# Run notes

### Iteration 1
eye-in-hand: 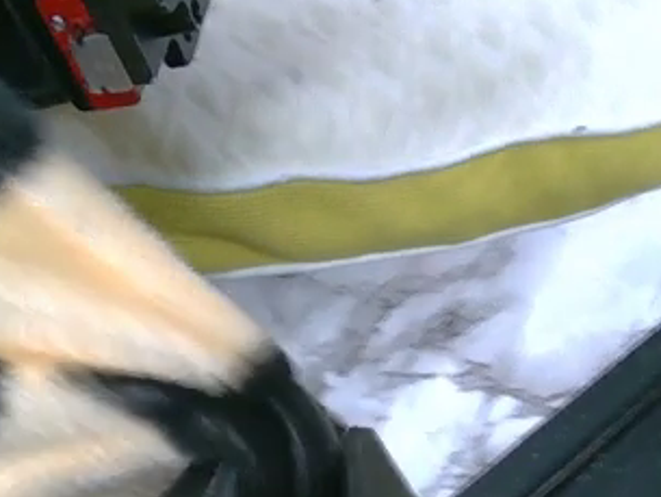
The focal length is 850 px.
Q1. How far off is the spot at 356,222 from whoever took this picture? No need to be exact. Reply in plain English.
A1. 0.22 m.

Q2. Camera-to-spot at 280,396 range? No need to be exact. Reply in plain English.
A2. Roughly 0.13 m from the viewpoint.

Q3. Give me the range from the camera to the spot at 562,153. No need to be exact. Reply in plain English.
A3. Depth: 0.24 m.


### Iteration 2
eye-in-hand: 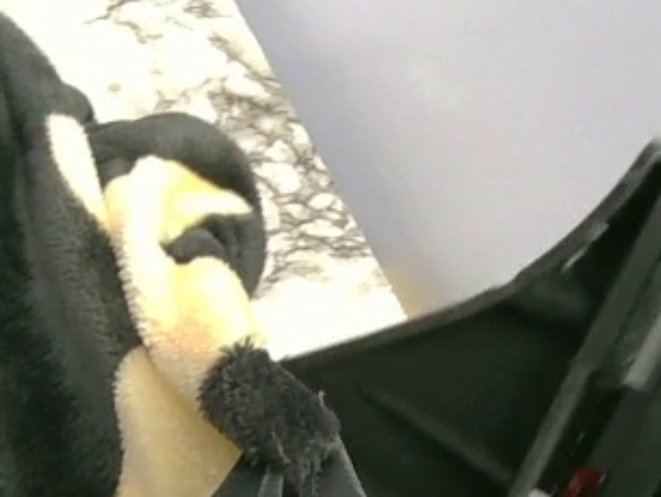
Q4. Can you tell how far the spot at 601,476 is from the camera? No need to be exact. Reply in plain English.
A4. Its depth is about 0.20 m.

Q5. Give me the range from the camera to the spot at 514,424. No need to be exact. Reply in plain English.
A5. Approximately 0.19 m.

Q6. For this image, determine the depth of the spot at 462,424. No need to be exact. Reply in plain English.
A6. Approximately 0.19 m.

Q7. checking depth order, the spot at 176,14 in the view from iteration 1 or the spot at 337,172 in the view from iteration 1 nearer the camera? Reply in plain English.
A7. Closer: the spot at 176,14 in the view from iteration 1

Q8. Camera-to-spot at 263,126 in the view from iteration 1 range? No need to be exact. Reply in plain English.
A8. Looks like 0.21 m.

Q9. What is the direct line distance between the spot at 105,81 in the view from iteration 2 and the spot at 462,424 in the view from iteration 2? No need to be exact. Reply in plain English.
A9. Somewhere around 0.37 m.

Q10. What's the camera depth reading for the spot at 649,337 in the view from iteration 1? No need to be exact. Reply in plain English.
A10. 0.41 m.

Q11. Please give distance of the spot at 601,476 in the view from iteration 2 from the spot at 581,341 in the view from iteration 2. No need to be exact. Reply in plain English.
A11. The distance is about 0.04 m.

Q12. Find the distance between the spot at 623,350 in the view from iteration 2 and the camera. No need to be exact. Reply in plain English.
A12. Approximately 0.17 m.

